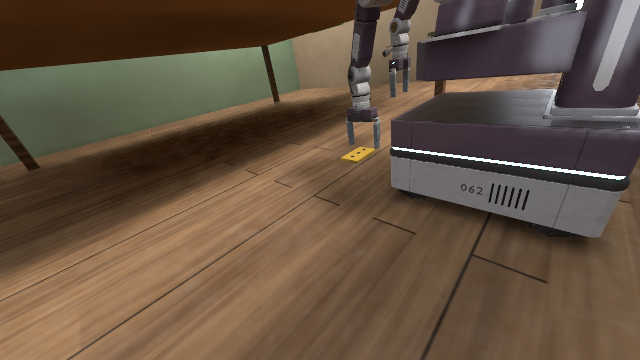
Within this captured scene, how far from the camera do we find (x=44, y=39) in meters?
1.097

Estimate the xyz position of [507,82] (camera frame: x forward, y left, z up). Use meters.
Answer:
(2.032, -1.649, 0.858)

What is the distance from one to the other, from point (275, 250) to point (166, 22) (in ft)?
4.281

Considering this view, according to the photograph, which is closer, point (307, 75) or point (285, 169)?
point (285, 169)

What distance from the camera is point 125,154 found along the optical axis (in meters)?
1.809

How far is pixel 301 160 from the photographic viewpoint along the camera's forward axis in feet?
3.696

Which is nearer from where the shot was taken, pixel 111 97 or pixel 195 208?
pixel 195 208

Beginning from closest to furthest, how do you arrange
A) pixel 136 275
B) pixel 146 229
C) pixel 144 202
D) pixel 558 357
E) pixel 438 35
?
1. pixel 558 357
2. pixel 438 35
3. pixel 136 275
4. pixel 146 229
5. pixel 144 202

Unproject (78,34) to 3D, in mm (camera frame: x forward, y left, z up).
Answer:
(1110, 1160, 699)

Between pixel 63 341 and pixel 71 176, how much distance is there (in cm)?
154.4

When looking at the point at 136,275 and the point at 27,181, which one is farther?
the point at 27,181

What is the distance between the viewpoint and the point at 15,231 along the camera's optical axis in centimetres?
91.6

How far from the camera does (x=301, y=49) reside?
3.976 m

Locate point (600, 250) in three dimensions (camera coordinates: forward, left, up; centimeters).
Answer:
(45.5, -55.3, -13.9)

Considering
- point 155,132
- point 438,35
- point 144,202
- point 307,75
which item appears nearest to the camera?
point 438,35

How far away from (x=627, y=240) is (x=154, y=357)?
0.930 metres

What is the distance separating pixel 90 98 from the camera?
96.34 inches

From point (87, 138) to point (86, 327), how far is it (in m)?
2.958

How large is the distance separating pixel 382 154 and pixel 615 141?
699 mm

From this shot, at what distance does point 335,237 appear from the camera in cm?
60.4

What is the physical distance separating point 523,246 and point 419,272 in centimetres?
23.4

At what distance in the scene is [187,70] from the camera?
9.908 ft

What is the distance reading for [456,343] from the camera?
354 millimetres
